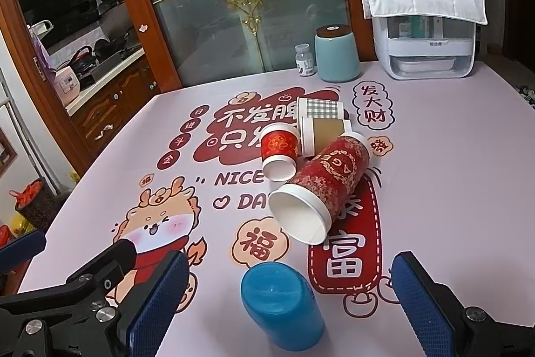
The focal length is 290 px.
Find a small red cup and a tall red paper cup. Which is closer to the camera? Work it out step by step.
Small red cup: at (278, 139), depth: about 46.3 cm
Tall red paper cup: at (309, 189), depth: about 33.6 cm
Comparison: 33.6 < 46.3
Closer: tall red paper cup
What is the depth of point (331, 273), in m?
0.341
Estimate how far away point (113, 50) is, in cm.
178.1
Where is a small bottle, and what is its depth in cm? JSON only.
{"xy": [304, 59], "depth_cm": 74.7}
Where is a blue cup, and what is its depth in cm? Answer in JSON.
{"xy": [278, 299], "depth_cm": 22.4}
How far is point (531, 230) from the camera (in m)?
0.302
